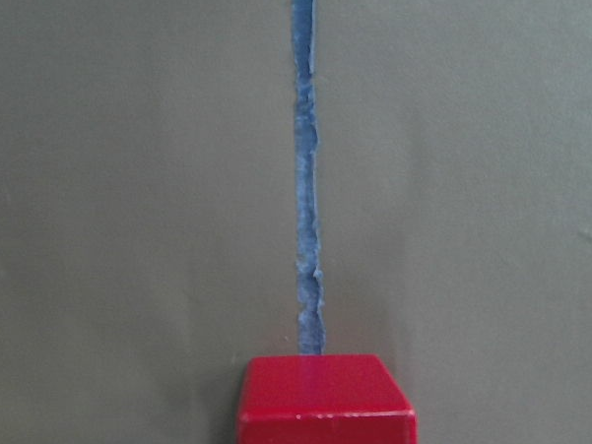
1. how far away is the spot at pixel x=207, y=176 from the camera in this shot
[A] 0.171m
[B] 0.826m
[C] 1.815m
[D] 0.376m
A
2. Give me the range from the camera to the spot at pixel x=193, y=135.
[A] 0.105m
[B] 0.171m
B
3. So is the spot at pixel x=265, y=339 further from the camera than 0.08m, would you say?
[A] Yes
[B] No
A
4. Any idea how far the spot at pixel x=518, y=155 is from the spot at pixel x=193, y=135?
[A] 0.178m
[B] 0.124m
B
5. Find the distance between the spot at pixel x=518, y=155 and the camera.
[A] 1.454m
[B] 0.176m
[C] 0.719m
[D] 0.355m
B
